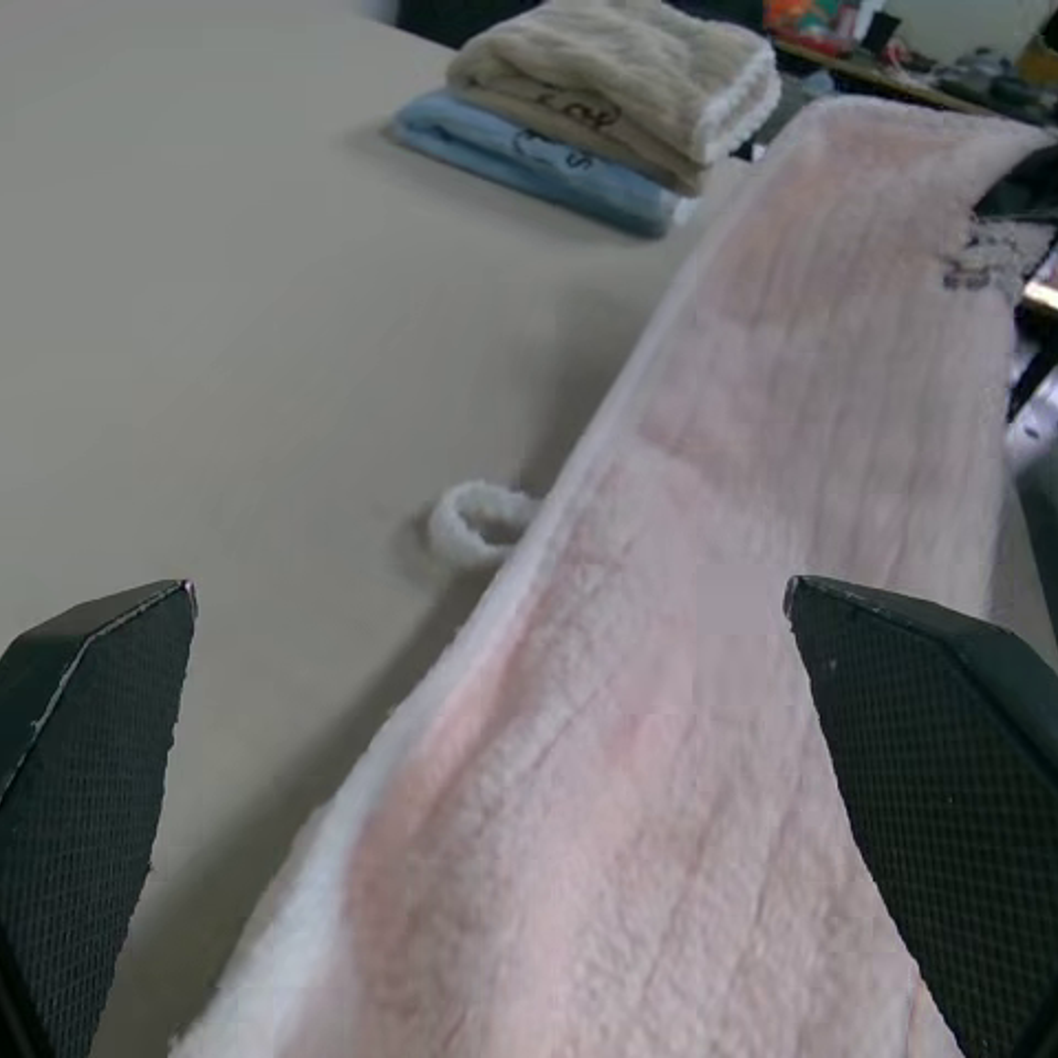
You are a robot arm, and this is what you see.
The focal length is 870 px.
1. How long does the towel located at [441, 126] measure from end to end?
0.166 m.
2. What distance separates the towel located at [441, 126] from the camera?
0.486 m.
